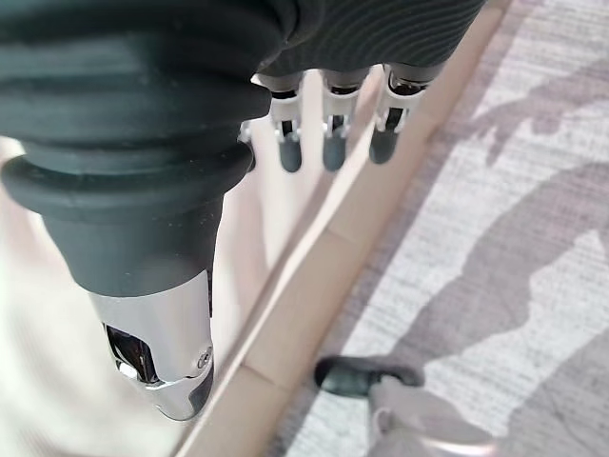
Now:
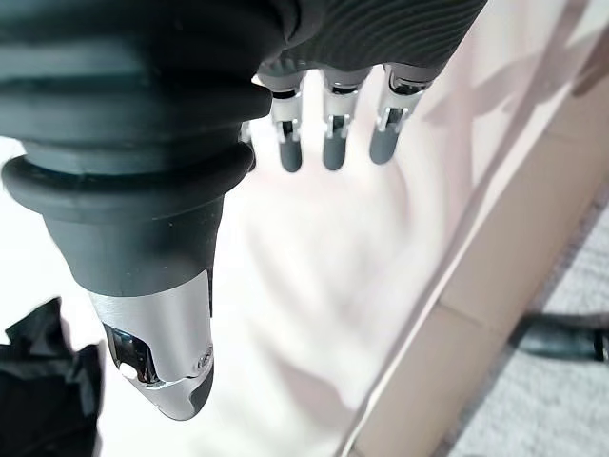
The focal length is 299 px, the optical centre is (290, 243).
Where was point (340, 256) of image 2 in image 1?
hidden
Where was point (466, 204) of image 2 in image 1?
[265, 277]
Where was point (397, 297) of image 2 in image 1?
hidden
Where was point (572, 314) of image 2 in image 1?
[359, 356]
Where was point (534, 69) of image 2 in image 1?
[317, 177]
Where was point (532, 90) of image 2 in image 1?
[316, 192]
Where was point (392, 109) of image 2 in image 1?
on the gripper
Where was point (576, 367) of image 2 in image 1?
[359, 402]
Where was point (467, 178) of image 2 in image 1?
[263, 257]
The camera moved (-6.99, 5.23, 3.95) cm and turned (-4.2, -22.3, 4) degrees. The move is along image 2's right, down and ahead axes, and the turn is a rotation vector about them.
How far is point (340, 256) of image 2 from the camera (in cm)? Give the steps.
In image 1: hidden, so can't triangulate
Depth ~ 27.1 cm
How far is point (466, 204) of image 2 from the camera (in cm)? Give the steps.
In image 1: (265, 277)
Lens distortion: small
With the camera's turn undone = (265, 277) rotated by (4.2, 22.3, -4) degrees = (386, 253)
Shift in x = 386 - 466 = -80 px
Pixels from centre = 386 - 290 = 96 px
Depth = (focal length * move right - pixels from centre * move ahead) / shift = (299 * (-6.99) - 96 * 3.95) / (-80) = (-2090.01 - 379.2) / (-80) = -2469.21 / (-80) = 30.9 cm
